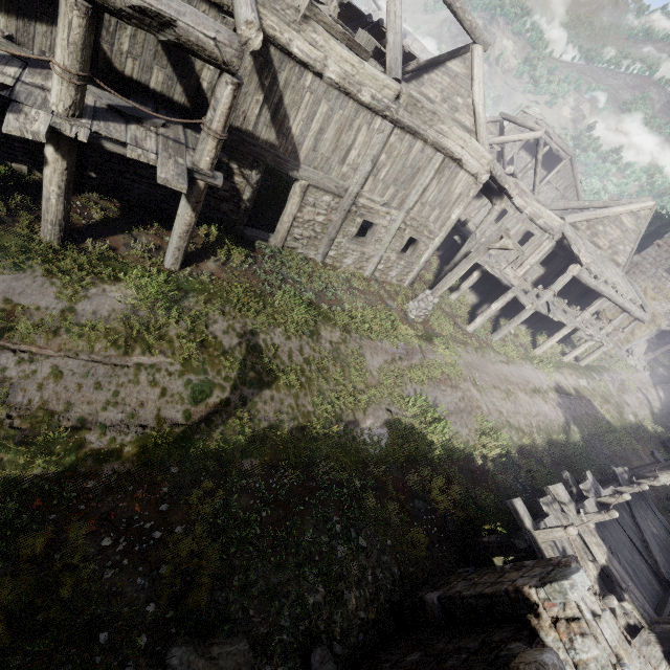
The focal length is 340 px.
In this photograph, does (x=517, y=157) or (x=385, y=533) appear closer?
(x=385, y=533)

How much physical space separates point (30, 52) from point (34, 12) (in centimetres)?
67

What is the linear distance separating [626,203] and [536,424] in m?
13.2

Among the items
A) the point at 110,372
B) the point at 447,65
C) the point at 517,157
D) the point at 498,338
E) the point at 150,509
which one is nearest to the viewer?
the point at 150,509

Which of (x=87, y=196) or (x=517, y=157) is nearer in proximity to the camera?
(x=87, y=196)

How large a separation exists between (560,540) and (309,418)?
6.31m

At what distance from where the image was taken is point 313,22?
302 inches

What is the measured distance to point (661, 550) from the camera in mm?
9352

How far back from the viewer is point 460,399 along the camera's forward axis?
39.5ft

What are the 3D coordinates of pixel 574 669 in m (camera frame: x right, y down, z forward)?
(2.91, 4.06, 4.07)

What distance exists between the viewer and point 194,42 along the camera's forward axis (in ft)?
18.1

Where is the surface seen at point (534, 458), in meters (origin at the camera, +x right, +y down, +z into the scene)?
(7.27, 4.48, 12.21)

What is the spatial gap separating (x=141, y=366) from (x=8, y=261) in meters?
3.13

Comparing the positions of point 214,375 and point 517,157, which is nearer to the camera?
point 214,375

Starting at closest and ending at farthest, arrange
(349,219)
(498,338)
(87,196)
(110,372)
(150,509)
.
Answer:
(150,509)
(110,372)
(87,196)
(349,219)
(498,338)

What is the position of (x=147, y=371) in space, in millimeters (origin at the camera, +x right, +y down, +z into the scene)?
(-3604, 693, 6426)

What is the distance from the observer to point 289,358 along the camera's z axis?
341 inches

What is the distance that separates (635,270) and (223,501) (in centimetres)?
3807

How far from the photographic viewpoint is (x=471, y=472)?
10172 millimetres

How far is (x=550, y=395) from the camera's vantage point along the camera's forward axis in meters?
17.4

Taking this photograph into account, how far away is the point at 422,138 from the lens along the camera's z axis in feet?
34.5

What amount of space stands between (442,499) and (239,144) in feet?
35.3

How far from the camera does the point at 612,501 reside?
8953 mm
